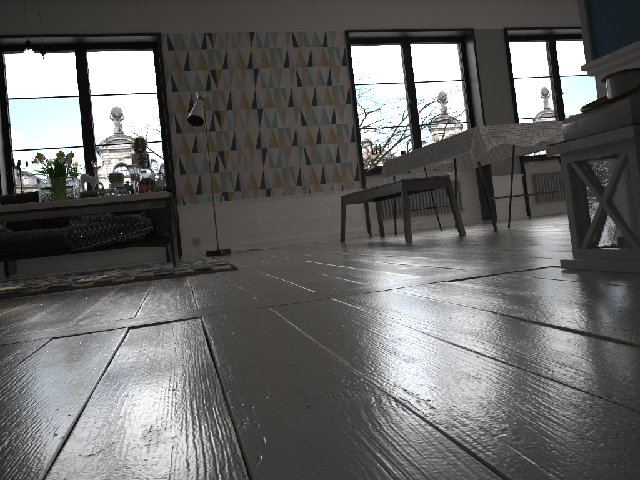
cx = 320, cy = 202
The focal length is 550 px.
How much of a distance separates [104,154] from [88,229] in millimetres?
33308

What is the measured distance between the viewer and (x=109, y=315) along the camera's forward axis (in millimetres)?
1487

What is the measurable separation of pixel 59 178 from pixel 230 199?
118 inches

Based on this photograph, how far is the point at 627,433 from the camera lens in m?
0.42

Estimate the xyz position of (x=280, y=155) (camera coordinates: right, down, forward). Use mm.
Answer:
(-475, -571, 6729)

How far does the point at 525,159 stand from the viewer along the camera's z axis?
24.9 ft

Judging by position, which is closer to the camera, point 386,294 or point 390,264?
point 386,294

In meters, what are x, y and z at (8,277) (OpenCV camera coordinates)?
(-3.22, 0.78, 5.72)

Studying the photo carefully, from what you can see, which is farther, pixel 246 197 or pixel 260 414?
pixel 246 197

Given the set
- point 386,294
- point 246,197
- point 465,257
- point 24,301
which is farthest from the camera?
point 246,197

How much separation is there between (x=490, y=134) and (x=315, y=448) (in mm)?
3877

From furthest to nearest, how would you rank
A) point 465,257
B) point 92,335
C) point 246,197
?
point 246,197 > point 465,257 > point 92,335

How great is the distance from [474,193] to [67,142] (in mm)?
32963

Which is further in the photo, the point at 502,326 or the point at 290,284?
the point at 290,284

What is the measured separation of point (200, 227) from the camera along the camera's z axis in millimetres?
6427

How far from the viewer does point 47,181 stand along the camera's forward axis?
358 cm

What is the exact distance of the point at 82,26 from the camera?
20.5 ft

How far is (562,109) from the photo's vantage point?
8.03 meters

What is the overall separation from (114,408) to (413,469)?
1.23ft

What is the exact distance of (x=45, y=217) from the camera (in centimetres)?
394

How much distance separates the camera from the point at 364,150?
3995cm

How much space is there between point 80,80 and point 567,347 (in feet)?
21.9

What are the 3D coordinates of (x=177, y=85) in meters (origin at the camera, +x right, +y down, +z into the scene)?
(-1.67, -1.36, 6.48)
